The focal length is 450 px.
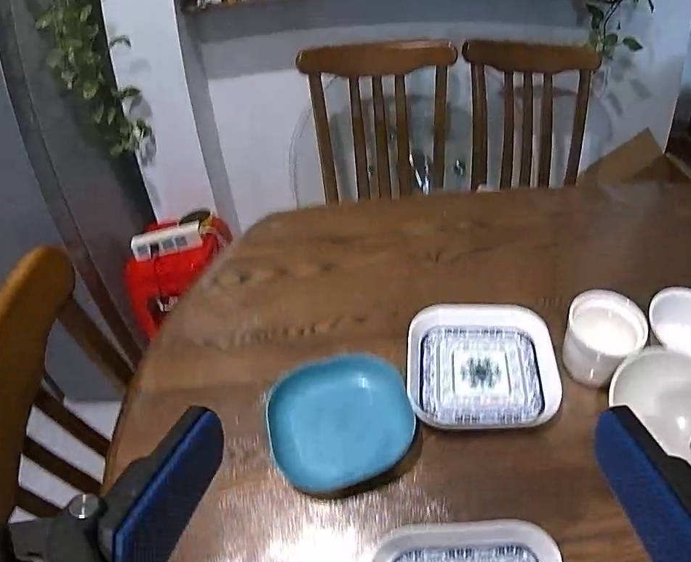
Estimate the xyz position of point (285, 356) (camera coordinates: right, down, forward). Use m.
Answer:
(-0.066, 0.081, 0.478)

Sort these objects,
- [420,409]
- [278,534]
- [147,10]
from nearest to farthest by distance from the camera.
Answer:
[278,534], [420,409], [147,10]

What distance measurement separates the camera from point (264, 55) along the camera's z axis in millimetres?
1271

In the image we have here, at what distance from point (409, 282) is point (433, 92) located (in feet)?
3.265

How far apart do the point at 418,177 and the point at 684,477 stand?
1.400 m

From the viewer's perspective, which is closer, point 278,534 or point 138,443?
point 278,534

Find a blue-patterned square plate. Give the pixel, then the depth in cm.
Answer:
(482, 368), 42.9 cm

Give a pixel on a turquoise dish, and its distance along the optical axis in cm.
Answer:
[340,426], 39.8 cm

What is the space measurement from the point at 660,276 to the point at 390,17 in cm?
110.9

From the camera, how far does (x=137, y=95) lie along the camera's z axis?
1161mm

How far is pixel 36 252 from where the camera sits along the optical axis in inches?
18.09

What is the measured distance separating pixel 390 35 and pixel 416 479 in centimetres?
128.8

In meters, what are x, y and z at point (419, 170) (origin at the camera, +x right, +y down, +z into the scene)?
(0.235, -0.361, 1.411)

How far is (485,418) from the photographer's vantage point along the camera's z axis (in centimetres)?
38.3

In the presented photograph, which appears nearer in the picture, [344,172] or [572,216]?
[572,216]

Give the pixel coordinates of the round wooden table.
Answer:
[340, 274]

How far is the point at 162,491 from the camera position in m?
0.083

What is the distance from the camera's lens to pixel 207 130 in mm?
1353

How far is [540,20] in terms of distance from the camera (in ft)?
3.856

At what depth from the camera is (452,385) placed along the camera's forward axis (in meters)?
0.419
